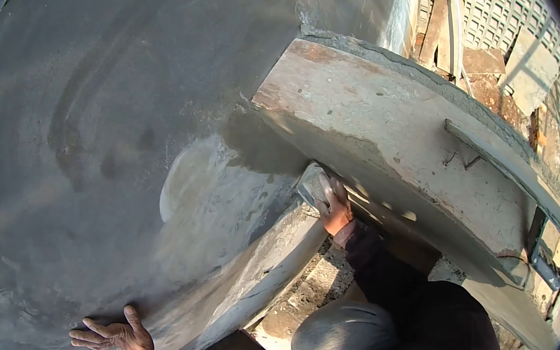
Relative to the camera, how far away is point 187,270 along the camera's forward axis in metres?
0.345

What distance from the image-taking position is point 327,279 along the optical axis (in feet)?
5.428

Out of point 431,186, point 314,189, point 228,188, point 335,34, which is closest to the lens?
point 431,186

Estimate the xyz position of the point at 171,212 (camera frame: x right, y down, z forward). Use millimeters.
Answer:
(-135, 46, 252)

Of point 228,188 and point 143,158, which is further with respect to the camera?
point 228,188

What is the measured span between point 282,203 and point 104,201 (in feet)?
1.418

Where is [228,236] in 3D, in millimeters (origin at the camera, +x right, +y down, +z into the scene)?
(-98, 119, 411)

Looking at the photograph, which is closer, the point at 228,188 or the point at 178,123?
the point at 178,123

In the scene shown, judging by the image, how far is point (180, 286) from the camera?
0.350 metres

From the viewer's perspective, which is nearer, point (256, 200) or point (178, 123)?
point (178, 123)

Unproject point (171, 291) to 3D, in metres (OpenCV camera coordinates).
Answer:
(-0.196, 0.216, 0.331)

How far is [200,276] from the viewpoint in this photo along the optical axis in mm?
396

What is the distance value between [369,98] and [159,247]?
322mm

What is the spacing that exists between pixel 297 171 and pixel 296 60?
0.970ft

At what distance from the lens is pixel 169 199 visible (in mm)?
241

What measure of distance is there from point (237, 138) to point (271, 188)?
0.628 feet

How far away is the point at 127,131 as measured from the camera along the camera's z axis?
157mm

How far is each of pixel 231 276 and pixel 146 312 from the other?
0.886 feet

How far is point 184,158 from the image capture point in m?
0.231

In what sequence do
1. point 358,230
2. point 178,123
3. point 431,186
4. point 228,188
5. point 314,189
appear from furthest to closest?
point 314,189 > point 358,230 > point 228,188 > point 178,123 > point 431,186

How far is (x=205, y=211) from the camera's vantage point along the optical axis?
1.021ft

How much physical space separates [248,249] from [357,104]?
0.437 meters

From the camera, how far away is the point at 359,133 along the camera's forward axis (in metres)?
0.215
